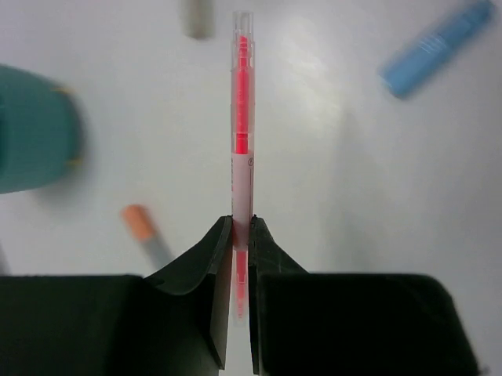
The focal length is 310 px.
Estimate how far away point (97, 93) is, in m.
0.348
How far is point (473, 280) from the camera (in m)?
0.246
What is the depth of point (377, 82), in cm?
24.6
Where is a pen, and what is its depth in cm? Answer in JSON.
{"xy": [239, 113], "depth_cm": 12.4}
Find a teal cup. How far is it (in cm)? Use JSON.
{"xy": [39, 119], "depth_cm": 34.1}
